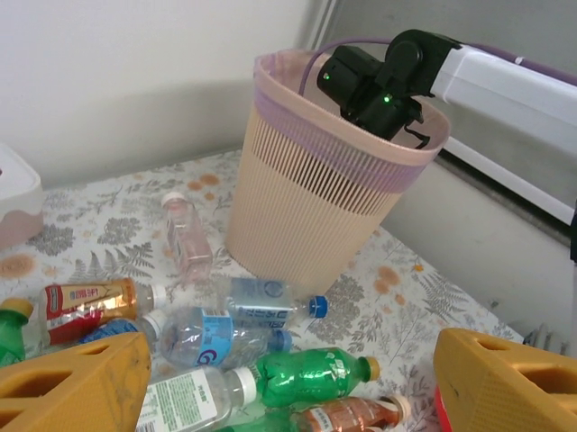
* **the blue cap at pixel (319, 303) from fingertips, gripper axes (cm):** 4 to the right, 26 down and 34 forward
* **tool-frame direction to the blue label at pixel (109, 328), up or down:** down
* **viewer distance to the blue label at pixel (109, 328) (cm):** 37
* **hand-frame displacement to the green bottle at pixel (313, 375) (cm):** 3 to the right, 27 down and 22 forward
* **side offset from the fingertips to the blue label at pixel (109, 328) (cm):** 19 to the left
